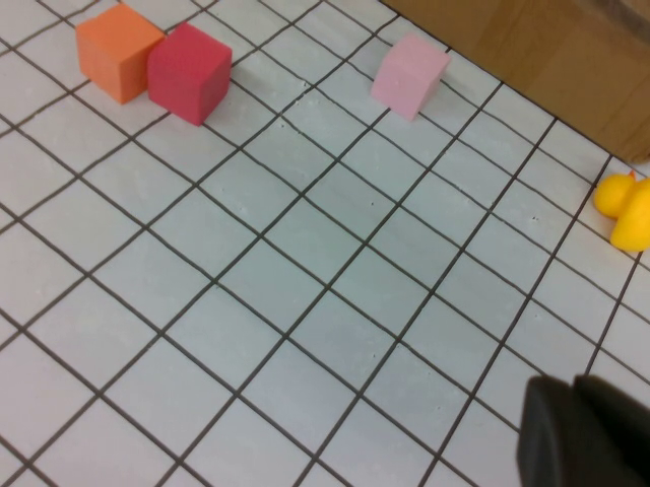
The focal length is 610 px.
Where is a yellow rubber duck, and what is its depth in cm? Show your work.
Location: (622, 198)
Endpoints: (622, 175), (622, 250)
Apparent size = 250 − 175 = 75 px
Actual size ≈ 4.8 cm
Distance = focal length × actual size / apparent size = 610 × 4.8 / 75 = 39.0 cm
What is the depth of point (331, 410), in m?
0.294
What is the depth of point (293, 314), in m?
0.314
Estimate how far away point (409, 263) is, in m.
0.349
